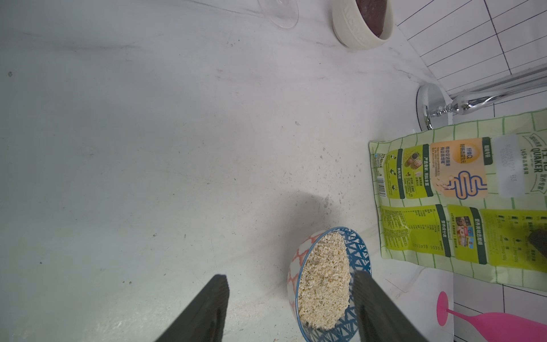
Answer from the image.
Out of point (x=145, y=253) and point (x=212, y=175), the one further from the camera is point (x=212, y=175).
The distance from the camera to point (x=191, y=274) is 18.1 centimetres.
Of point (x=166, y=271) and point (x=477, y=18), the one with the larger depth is point (x=477, y=18).
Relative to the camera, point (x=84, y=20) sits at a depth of 15.0 centimetres.
